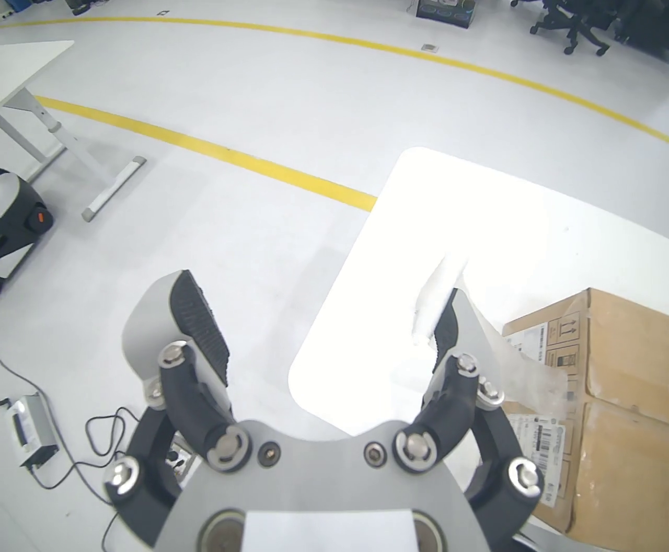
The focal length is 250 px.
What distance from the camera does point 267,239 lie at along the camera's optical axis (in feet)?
3.813

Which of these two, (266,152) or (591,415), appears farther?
(266,152)

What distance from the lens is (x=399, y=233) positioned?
47.1 centimetres

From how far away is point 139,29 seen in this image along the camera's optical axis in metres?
2.116

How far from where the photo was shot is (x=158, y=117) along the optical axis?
5.098ft

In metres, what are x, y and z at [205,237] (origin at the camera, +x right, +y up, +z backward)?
(-0.573, 0.198, -1.184)

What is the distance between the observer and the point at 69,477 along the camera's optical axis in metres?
0.820

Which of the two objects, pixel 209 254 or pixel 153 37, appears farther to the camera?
pixel 153 37

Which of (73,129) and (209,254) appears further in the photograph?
(73,129)

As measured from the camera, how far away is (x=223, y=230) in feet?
3.914

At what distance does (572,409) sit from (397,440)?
29.2 cm

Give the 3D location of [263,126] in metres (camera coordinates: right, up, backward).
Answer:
(-0.369, 0.906, -1.465)

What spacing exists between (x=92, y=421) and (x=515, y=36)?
357.1cm

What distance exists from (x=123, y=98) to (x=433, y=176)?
2.304 metres

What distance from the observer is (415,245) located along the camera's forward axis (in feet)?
1.502

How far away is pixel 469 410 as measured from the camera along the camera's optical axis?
7.1 cm

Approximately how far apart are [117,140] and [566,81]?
3.051 m

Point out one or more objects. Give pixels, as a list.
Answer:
- box (601, 376)
